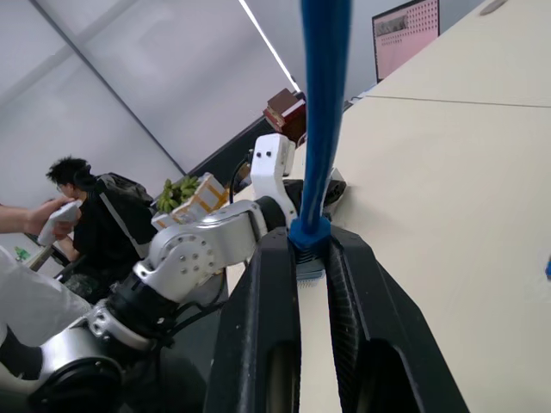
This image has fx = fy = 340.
Judging by eye, the surface at (361, 295) is 6.5 cm from the camera.
The range from the camera to the surface at (395, 40) is 98.9 cm.
The distance from the camera to the surface at (226, 234) is 30.6 cm.
